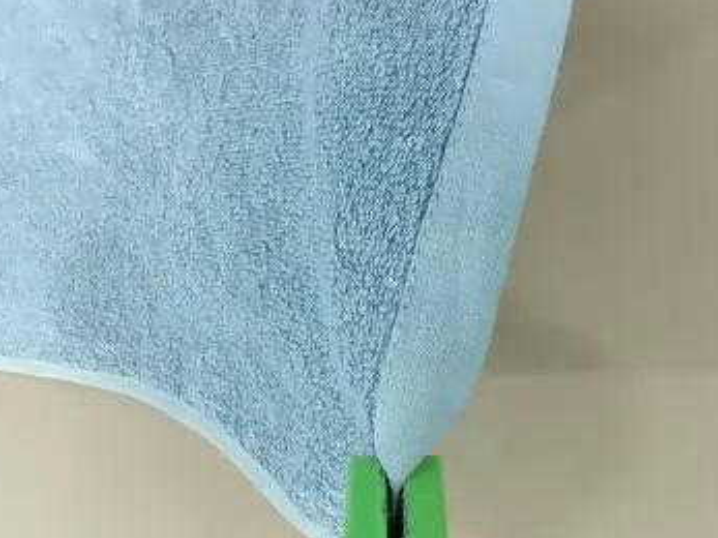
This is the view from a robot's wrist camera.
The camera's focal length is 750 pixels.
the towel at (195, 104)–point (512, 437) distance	16.9 cm.
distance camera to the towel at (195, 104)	26.8 cm.
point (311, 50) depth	24.6 cm.
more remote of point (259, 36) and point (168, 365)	Point (168, 365).
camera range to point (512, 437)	26.7 cm.
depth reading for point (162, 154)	27.7 cm.
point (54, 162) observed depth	29.2 cm.
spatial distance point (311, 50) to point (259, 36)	2.2 cm.
